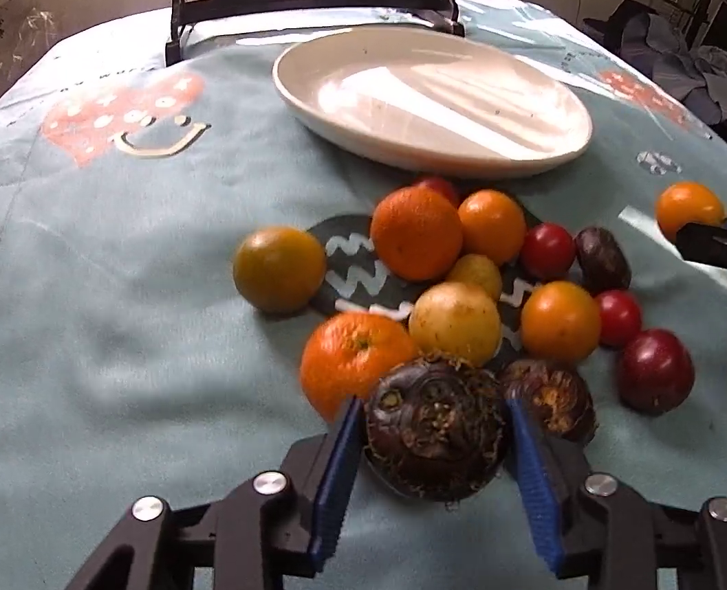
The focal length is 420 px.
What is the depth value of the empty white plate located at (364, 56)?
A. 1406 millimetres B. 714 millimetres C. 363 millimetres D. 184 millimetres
C.
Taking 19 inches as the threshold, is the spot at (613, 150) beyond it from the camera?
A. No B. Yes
A.
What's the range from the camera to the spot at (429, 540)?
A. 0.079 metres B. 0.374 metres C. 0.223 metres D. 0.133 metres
D.
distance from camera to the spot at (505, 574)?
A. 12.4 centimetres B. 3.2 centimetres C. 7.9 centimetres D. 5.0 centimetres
A.
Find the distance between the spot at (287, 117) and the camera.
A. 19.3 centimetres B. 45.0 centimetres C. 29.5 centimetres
C.
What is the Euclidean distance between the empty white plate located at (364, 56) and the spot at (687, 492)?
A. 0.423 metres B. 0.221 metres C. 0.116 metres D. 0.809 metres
A.
